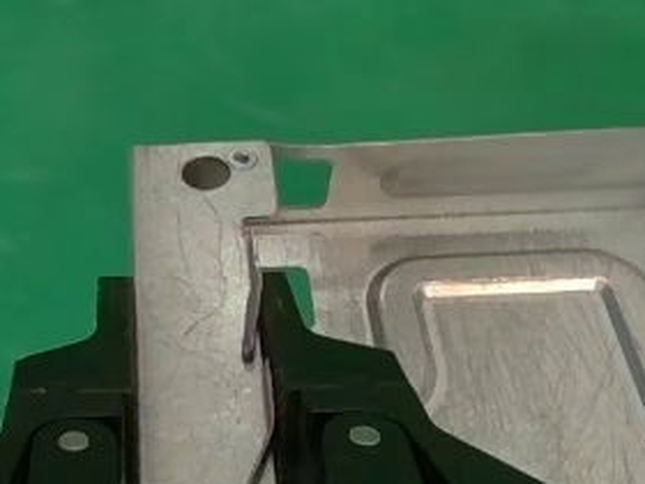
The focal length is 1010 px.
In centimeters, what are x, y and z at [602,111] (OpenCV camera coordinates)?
(6.0, -2.8, 23.8)

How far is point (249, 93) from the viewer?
0.251m

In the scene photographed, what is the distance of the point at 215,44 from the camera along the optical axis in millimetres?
257

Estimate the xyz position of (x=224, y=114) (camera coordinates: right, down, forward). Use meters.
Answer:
(-0.025, -0.031, 0.249)

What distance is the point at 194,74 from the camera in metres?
0.254

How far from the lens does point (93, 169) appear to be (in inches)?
9.67

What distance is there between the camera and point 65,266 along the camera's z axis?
0.236 m

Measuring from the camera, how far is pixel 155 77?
255 millimetres

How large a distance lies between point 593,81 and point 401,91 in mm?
42

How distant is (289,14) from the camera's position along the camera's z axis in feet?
0.849

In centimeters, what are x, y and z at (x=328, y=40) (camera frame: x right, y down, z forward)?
(0.0, -5.0, 25.5)

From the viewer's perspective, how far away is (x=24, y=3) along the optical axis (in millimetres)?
269

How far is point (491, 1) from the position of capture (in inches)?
10.02
